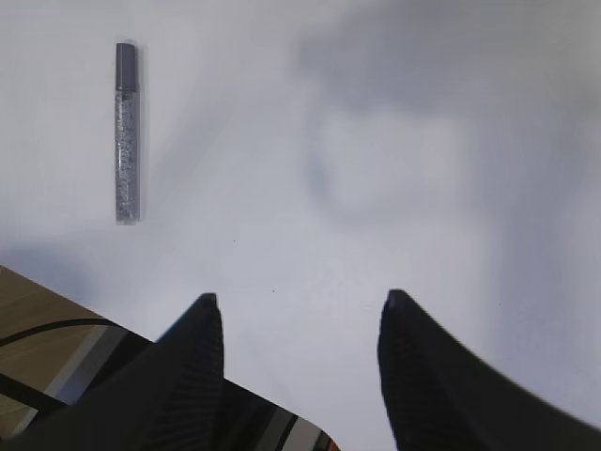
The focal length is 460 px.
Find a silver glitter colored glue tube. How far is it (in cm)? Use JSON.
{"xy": [126, 75], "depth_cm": 33.4}
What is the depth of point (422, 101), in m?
0.309
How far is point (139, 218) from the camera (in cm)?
35.7
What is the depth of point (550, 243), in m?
0.306
